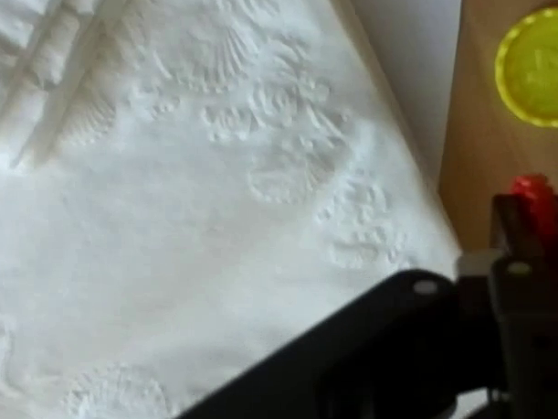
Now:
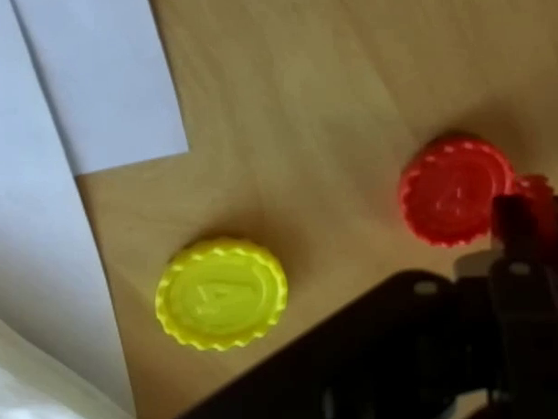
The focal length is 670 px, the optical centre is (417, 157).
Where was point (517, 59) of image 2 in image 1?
out of view
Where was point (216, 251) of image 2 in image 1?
out of view
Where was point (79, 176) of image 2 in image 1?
out of view
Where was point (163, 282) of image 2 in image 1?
[510, 35]
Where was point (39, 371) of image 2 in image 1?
[388, 96]
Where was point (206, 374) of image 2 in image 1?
[508, 164]
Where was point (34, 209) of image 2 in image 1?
out of view
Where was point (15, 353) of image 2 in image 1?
[375, 69]
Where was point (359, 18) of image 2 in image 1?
out of view
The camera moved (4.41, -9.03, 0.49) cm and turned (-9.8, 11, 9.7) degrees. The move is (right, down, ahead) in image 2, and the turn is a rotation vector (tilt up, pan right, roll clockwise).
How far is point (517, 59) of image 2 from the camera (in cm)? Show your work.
In image 1: out of view, so can't triangulate
Depth ≈ 16.5 cm
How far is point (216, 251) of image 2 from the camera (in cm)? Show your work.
In image 1: out of view, so can't triangulate
Depth ≈ 16.0 cm
